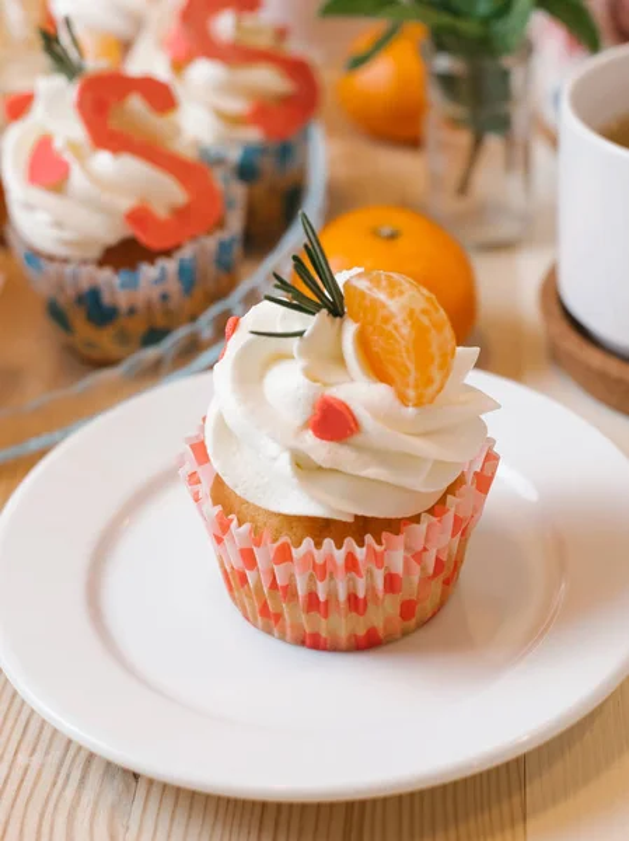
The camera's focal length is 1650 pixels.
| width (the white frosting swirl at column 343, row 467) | 2.5 in |
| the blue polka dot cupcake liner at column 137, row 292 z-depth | 20.6 in |
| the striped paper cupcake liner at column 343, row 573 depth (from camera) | 15.8 in |
